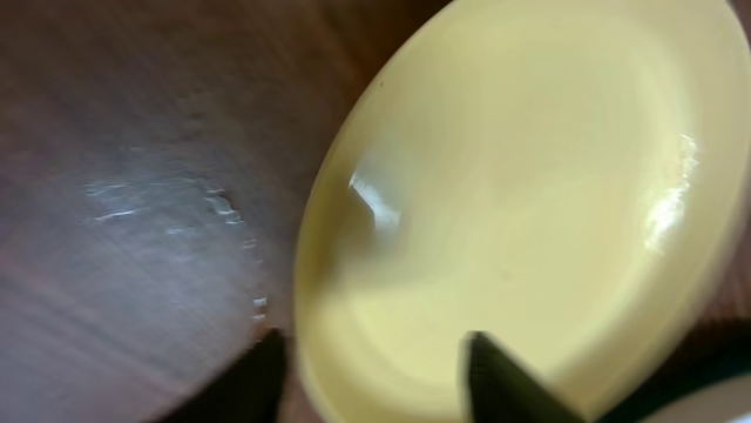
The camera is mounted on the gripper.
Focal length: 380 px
The left-right offset of the plate near x=522, y=212 with respect to the end effector is 5.8 centimeters right.
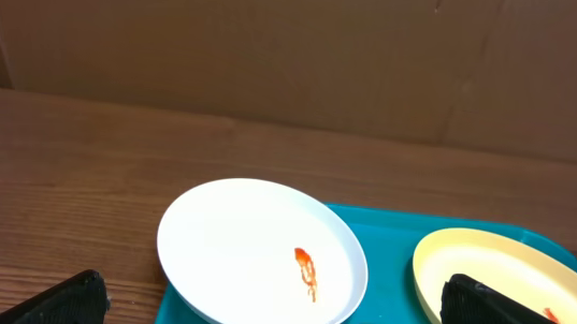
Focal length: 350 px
The left-right offset of the tray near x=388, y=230 with respect to the end effector is 12.8 centimeters right.
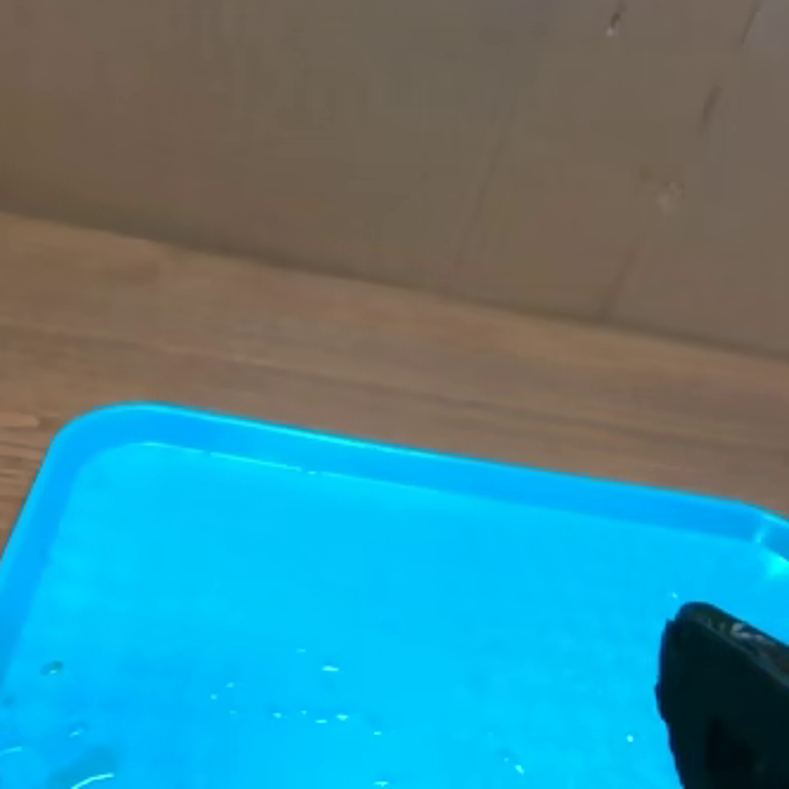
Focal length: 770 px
The left-right offset of the tray near x=299, y=610 with respect to the end effector is 0.4 centimeters right.
